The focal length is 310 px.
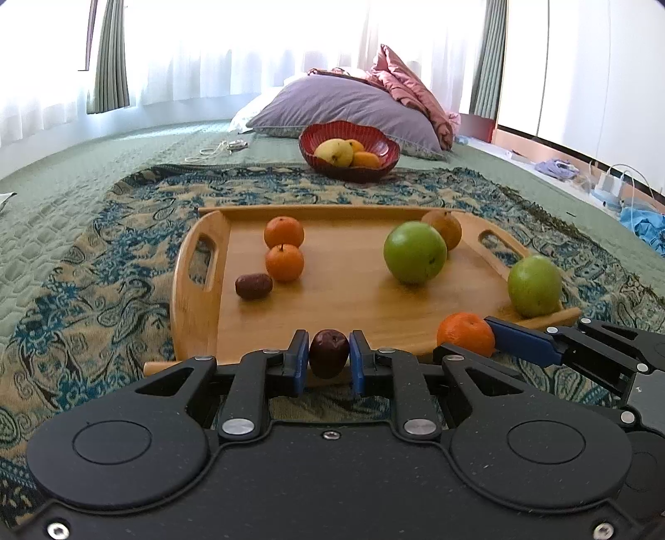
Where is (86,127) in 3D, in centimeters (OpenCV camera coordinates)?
(-132.1, -72.5, 116.6)

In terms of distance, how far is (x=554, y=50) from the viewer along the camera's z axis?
0.945 m

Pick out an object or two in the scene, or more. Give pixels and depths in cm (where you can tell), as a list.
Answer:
- wooden tray [195,299]: 21.8 cm
- dark red jujube [329,353]: 13.5 cm
- purple pillow [353,104]: 95.1 cm
- red bowl [350,172]: 57.4 cm
- brownish fruit [444,227]

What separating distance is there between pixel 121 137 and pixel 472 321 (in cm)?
161.6

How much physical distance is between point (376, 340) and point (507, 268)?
200mm

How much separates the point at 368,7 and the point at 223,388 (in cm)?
185.9

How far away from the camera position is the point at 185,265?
23.1 centimetres

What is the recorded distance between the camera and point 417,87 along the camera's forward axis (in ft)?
3.460

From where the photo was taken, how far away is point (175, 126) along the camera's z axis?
4.334 feet

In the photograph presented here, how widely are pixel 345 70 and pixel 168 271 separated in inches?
50.43

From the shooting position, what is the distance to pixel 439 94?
157.7 cm

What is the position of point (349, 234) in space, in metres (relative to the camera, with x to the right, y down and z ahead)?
(0.022, -0.033, 0.368)

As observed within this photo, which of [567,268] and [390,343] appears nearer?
[390,343]

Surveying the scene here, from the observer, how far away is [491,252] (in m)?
0.344

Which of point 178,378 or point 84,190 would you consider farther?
point 84,190

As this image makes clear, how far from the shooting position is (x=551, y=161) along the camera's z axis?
40.51 inches

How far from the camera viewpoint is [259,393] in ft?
0.240

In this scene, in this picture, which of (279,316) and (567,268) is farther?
(567,268)
